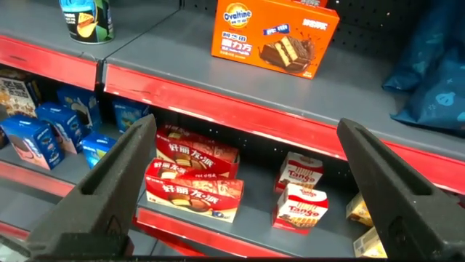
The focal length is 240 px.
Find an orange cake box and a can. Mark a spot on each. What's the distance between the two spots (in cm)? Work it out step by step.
Orange cake box: at (301, 209), depth ≈ 57.3 cm
Can: at (86, 13), depth ≈ 33.1 cm
Gap in the image plane ≈ 51.8 cm
Depth gap = 57.3 - 33.1 = 24.2 cm
Straight-line distance = √(gap in the image plane² + depth gap²) = √(51.8² + 24.2²) = 57.2 cm
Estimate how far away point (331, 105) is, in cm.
34.0
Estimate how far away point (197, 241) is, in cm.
62.6
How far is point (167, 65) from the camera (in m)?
0.343
